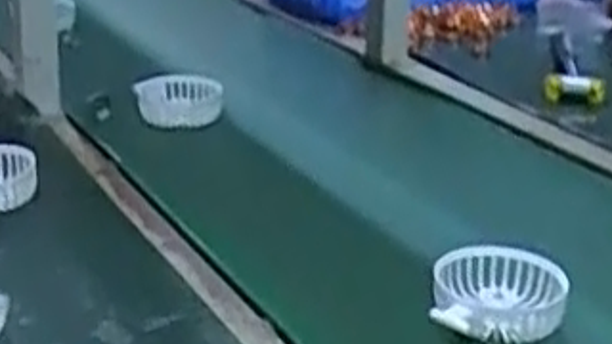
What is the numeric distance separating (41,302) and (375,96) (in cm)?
64.7

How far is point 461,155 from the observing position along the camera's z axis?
120.7 cm

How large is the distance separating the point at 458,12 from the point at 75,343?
84.7cm

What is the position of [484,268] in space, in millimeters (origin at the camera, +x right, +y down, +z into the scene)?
(126, 68, 804)

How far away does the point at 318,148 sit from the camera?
132.4 centimetres

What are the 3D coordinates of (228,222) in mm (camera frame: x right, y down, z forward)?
(-92, 60, 1295)

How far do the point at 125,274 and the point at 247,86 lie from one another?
25.98 inches

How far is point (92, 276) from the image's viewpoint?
786mm

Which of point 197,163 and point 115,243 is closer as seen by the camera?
point 115,243

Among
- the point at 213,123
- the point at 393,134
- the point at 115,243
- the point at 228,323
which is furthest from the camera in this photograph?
the point at 393,134

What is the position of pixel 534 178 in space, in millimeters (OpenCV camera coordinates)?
(232, 6, 1160)

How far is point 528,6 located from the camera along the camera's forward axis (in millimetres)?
1487

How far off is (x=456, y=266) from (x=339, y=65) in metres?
0.574

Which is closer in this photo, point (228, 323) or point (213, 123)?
point (228, 323)

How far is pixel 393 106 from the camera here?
130.1cm

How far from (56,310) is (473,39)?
0.768 meters

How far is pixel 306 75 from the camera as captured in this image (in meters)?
1.345

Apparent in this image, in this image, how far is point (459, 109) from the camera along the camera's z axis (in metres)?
1.226

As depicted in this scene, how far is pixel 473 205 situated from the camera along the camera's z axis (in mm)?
1181

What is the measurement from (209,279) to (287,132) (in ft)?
1.815

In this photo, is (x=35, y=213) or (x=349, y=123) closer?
(x=35, y=213)

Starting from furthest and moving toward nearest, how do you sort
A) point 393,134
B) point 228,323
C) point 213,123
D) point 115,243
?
point 393,134
point 213,123
point 115,243
point 228,323

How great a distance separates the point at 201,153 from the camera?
116.7cm
